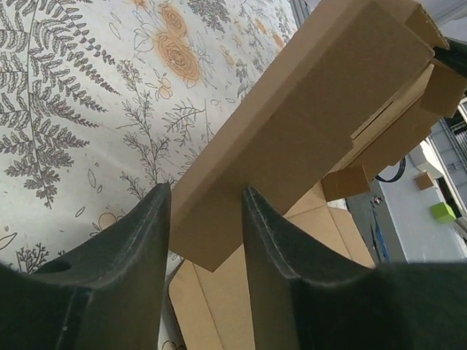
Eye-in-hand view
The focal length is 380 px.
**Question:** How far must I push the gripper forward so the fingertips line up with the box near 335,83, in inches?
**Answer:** In the pointing direction, the distance still to close between the jaws and the box near 335,83 is 0.6 in.

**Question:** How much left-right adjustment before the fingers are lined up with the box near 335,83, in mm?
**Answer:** The sideways correction needed to align the end effector with the box near 335,83 is 43 mm to the right.

